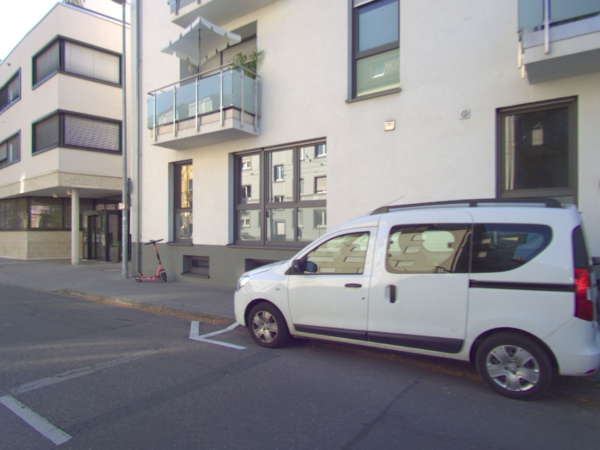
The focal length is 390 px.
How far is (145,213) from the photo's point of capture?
38.8ft

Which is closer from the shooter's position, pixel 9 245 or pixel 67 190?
pixel 67 190

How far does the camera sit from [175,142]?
1083 centimetres

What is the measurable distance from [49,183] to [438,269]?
17.5 metres

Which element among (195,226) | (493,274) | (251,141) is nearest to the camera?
(493,274)

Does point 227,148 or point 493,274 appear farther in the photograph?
point 227,148

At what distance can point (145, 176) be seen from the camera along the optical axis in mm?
11820

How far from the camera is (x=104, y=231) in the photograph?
58.9 feet

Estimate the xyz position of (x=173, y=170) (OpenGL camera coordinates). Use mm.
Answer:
(-3846, 1601, -11465)

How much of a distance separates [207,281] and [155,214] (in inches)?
130

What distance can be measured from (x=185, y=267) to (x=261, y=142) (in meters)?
4.10

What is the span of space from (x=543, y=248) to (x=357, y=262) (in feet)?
5.64

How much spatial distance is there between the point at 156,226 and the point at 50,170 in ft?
25.7

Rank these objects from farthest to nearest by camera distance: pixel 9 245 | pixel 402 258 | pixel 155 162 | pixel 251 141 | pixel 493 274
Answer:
pixel 9 245, pixel 155 162, pixel 251 141, pixel 402 258, pixel 493 274

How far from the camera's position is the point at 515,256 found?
3705mm

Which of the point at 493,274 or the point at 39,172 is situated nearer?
the point at 493,274

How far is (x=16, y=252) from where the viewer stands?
20106mm

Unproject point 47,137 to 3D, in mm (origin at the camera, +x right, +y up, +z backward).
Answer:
(-11209, 3792, -16285)

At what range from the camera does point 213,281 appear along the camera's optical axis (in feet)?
31.6

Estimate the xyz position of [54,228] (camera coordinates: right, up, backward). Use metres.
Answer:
(-13.44, -0.18, -20.11)

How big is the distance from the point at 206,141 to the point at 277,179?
510cm

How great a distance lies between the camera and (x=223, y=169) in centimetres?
998

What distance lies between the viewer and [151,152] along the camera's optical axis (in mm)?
11656
